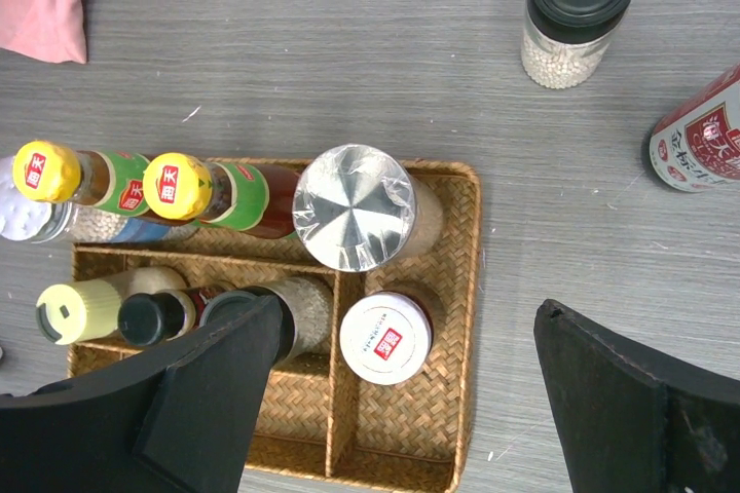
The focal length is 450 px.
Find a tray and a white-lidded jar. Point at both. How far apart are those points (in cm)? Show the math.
Tray: pixel (348, 431), depth ≈ 38.8 cm
White-lidded jar: pixel (385, 336), depth ≈ 29.7 cm
Difference across the image ≈ 10.8 cm
Depth difference = 38.8 - 29.7 = 9.1 cm
Distance = √(difference across the image² + depth difference²) = √(10.8² + 9.1²) = 14.1 cm
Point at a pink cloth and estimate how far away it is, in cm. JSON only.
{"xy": [34, 28], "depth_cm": 45.1}
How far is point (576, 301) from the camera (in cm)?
36.6
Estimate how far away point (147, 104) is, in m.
0.44
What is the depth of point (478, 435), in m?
0.39
